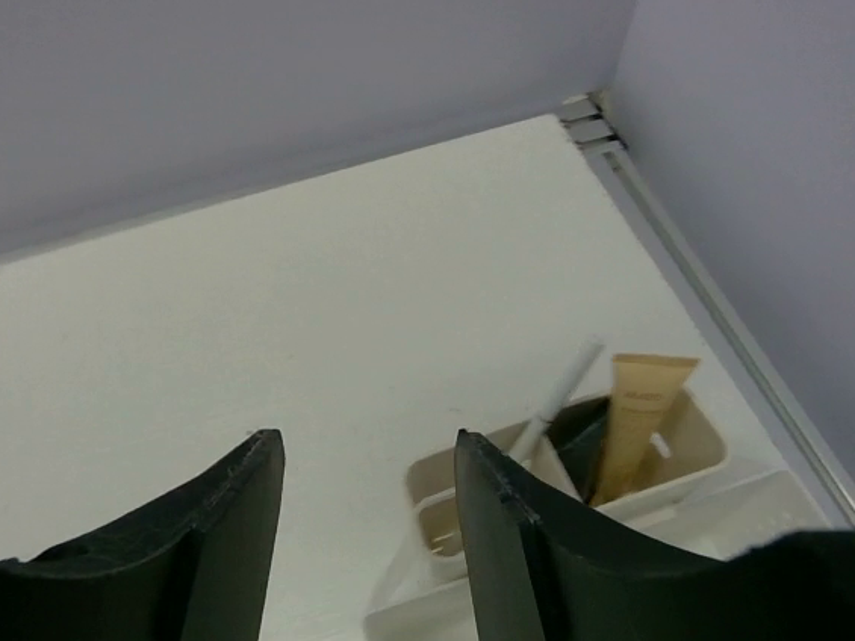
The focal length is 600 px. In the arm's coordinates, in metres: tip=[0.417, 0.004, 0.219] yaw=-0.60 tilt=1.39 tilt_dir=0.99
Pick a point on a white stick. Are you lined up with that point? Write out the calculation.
White stick: at (537, 430)
Going straight down, the gripper lands at: (404, 595)
Offset right in the picture ≈ 0.059 m
Offset up in the picture ≈ 0.039 m
Picture right, in the arm's axes = (cos(yaw), sin(yaw)) = (cos(-0.60), sin(-0.60)) = (0.825, -0.565)
Picture up, in the arm's axes = (-sin(yaw), cos(yaw)) = (0.565, 0.825)
Move = offset right × picture right + offset up × picture up = 0.059 × (0.825, -0.565) + 0.039 × (0.565, 0.825) = (0.071, -0.001) m
Target = tip + move = (0.417, 0.004) + (0.071, -0.001) = (0.488, 0.003) m
Length of the move = √(0.071² + (-0.001)²) = 0.071 m
Lined up (within 0.02 m)? 0.071 ≥ 0.02, so no
